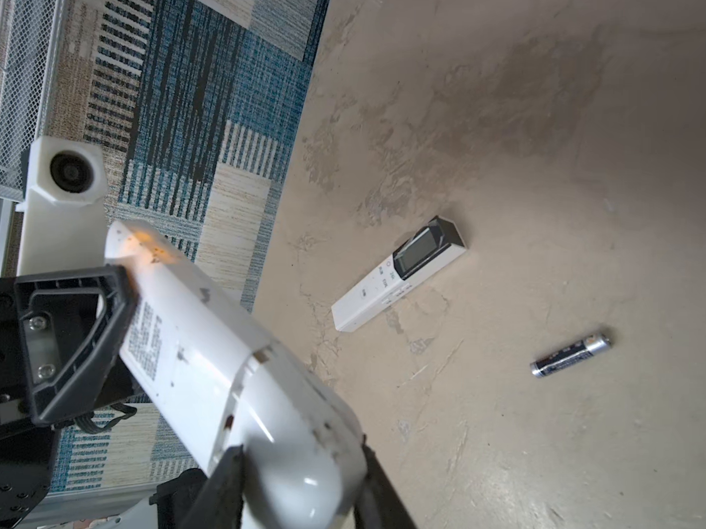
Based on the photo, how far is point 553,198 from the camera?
25.2 cm

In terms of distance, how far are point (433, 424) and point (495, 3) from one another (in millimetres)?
334

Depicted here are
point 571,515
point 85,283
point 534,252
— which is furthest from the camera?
point 534,252

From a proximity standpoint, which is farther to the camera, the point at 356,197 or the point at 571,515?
the point at 356,197

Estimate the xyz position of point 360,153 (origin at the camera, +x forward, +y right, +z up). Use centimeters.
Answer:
(42.7, 0.4, 12.7)

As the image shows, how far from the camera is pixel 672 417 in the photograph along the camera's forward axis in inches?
7.62

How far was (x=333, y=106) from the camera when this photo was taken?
49.3 centimetres

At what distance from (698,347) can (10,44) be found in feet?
2.274

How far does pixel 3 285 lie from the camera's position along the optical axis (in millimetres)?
139

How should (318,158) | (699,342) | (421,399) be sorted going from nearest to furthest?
(699,342)
(421,399)
(318,158)

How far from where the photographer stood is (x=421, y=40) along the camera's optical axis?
377 mm

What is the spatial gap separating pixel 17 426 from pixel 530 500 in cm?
29.0

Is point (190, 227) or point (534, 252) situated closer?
point (534, 252)

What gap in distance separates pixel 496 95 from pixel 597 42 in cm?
6.4

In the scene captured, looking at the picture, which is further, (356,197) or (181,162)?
(181,162)

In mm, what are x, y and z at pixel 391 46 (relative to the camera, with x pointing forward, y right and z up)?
(414, 40, 238)

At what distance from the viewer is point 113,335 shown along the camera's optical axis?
0.387ft

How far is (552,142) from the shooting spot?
259mm

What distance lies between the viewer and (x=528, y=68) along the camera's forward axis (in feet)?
0.927

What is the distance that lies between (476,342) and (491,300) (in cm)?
3.2

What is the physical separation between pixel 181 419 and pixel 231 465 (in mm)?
40

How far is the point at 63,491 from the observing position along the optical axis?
55.0cm

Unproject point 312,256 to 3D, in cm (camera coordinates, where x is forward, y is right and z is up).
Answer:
(47.0, -6.0, 1.0)
